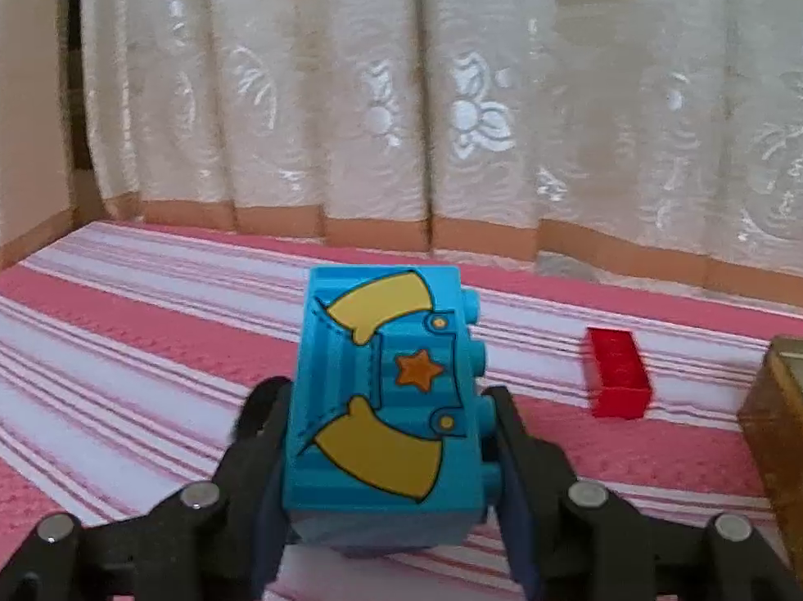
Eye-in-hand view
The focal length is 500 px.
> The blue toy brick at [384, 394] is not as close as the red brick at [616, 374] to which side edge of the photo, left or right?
Right
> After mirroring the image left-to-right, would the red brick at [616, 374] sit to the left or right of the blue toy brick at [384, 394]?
Left
